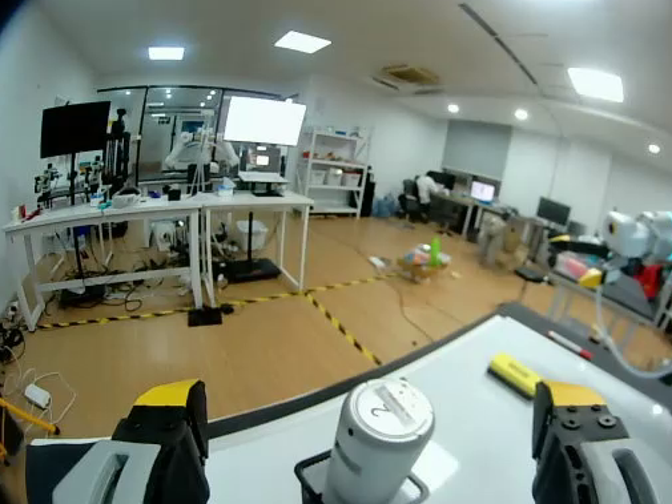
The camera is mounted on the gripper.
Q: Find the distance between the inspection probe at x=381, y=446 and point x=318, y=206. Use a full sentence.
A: From the inspection probe at x=381, y=446 to point x=318, y=206 it is 16 ft.
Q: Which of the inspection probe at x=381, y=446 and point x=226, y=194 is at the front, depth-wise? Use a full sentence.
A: Between the inspection probe at x=381, y=446 and point x=226, y=194, the one that comes first in depth is the inspection probe at x=381, y=446.
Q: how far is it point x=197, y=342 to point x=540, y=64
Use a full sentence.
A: Point x=197, y=342 and point x=540, y=64 sit about 13 ft from each other.
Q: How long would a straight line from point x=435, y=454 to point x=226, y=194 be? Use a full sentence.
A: The vector from point x=435, y=454 to point x=226, y=194 has a length of 6 ft.
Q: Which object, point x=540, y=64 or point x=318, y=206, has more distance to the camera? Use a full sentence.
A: Of point x=540, y=64 and point x=318, y=206, the more distant from the viewpoint is point x=318, y=206.
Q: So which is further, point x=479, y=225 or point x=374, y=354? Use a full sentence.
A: Looking at point x=479, y=225 and point x=374, y=354, the one further back is point x=479, y=225.
